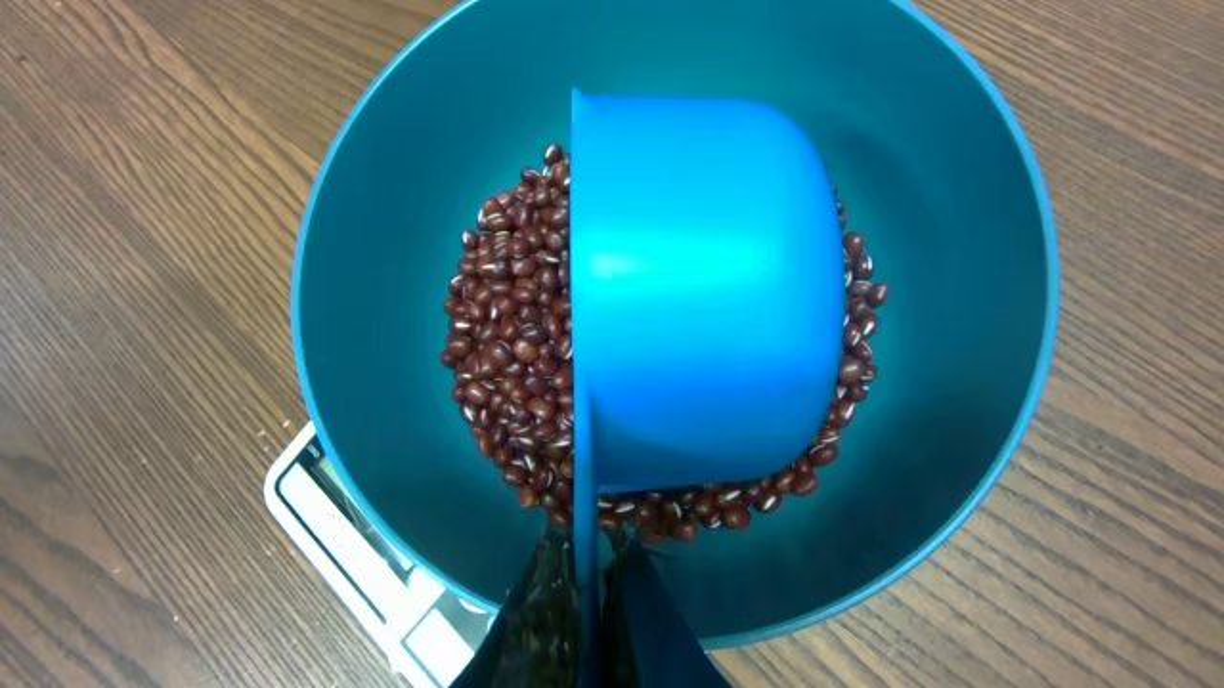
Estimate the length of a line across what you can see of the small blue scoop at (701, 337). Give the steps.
Physical size: about 4.6 cm
Endpoints: (574, 337), (840, 337)
Apparent size = 840 - 574 = 266 px
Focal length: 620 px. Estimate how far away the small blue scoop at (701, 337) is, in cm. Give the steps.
Distance = focal length * physical size / apparent size = 620 * 4.6 / 266 = 10.7 cm
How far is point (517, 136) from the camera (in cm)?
19.7
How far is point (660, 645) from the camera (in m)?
0.061
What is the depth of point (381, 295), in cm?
17.4
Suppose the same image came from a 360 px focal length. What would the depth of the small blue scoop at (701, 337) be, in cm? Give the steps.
Distance = focal length * physical size / apparent size = 360 * 4.6 / 266 = 6.2 cm
